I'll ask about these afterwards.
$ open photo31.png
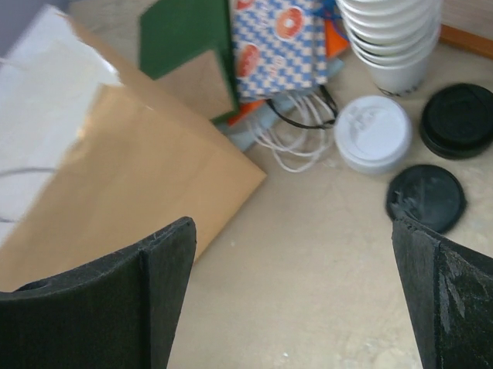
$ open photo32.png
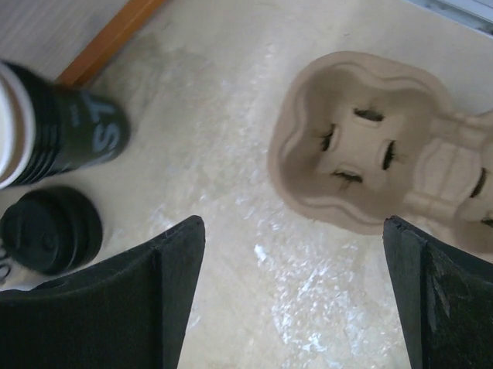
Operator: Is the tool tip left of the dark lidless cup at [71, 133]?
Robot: no
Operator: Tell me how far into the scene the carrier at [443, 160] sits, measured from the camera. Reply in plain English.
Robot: The camera is 197 mm from the carrier at [443, 160].
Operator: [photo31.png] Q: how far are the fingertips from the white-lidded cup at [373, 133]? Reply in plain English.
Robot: The white-lidded cup at [373, 133] is 275 mm away.
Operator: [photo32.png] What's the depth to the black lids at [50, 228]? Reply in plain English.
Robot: Close to 310 mm.
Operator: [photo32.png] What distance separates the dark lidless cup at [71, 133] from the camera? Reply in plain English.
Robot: Looks like 243 mm.
